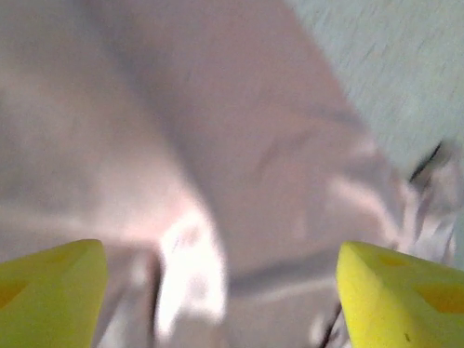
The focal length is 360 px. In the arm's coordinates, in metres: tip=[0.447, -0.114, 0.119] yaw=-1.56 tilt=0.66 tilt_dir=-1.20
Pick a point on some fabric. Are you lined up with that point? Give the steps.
Fabric: pixel (125, 88)
Where the gripper would land if it went straight down: (93, 152)
Error right in the image: about 0.018 m
Error up in the image: about 0.030 m
Image right, in the arm's axes = (cos(yaw), sin(yaw)) = (cos(-1.56), sin(-1.56)) = (0.011, -1.000)
Image up, in the arm's axes = (-sin(yaw), cos(yaw)) = (1.000, 0.011)
Move = error right * image right + error up * image up = 0.018 * (0.011, -1.000) + 0.030 * (1.000, 0.011) = (0.030, -0.018) m
Target = tip + move = (0.447, -0.114) + (0.030, -0.018) = (0.477, -0.132) m
Distance to move = sqrt(0.030^2 + (-0.018)^2) = 0.035 m
Lined up (within 0.02 m)? 0.035 >= 0.02, so no
